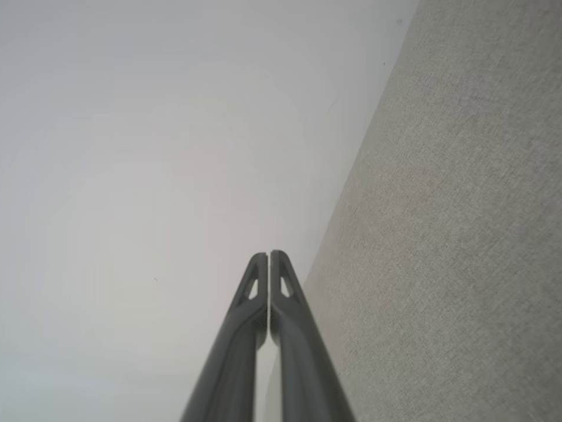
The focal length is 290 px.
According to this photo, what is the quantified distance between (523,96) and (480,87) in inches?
1.39

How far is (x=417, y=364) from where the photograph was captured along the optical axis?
0.20m

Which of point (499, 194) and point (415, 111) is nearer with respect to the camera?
point (499, 194)

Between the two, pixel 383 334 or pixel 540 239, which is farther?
pixel 383 334

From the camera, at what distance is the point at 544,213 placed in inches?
5.65

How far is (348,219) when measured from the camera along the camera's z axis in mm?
347

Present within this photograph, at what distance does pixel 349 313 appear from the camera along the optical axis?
298 millimetres

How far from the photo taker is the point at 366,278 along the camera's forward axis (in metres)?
0.28

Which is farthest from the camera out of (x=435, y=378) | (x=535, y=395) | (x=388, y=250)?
(x=388, y=250)

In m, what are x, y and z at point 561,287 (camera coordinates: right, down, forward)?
(0.126, 0.034, 0.130)

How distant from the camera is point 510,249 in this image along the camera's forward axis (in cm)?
15.5

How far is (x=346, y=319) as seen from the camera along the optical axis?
301mm

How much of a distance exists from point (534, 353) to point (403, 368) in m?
0.09

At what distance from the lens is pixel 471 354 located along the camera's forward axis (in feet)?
0.53

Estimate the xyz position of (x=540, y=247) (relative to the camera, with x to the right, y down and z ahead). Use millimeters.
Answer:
(125, 18, 142)

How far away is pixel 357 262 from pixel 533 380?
0.18 metres

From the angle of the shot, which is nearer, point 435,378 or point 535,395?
point 535,395

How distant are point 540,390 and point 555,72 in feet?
0.50

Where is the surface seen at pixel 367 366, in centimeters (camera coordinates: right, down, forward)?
(7.6, 13.5, 24.8)

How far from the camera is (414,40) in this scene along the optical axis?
0.30m

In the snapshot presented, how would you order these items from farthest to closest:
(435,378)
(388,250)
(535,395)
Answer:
(388,250)
(435,378)
(535,395)

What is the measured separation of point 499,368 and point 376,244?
14.1 centimetres
